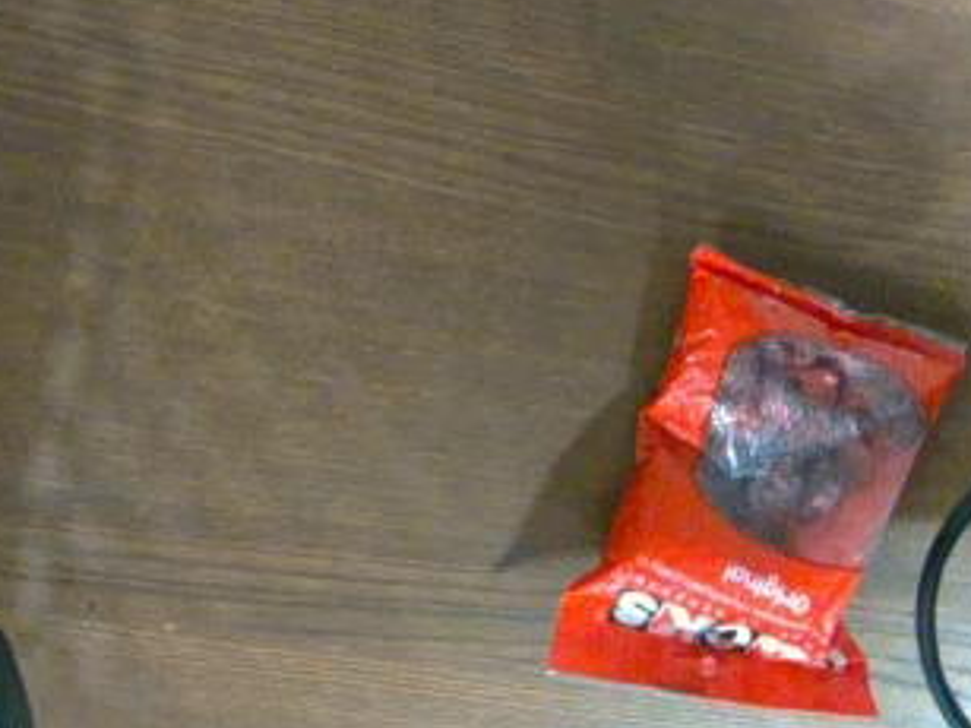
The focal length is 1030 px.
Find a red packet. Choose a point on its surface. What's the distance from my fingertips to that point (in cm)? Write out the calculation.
Where the fingertips would meet: at (531, 683), depth ≈ 9.5 cm
Red packet: at (804, 384), depth ≈ 37.0 cm
Ahead = object depth - fingertip depth = 37.0 - 9.5 = 27.5 cm
Right of the fingertips ≈ 9.6 cm
Down from the fingertips ≈ -1.0 cm
Total distance = sqrt(ahead^2 + right^2 + down^2) = sqrt(27.5^2 + 9.6^2 + (-1.0)^2) = 29.1 cm
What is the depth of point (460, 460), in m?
0.390
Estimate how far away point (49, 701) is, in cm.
37.8
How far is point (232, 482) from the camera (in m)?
0.382
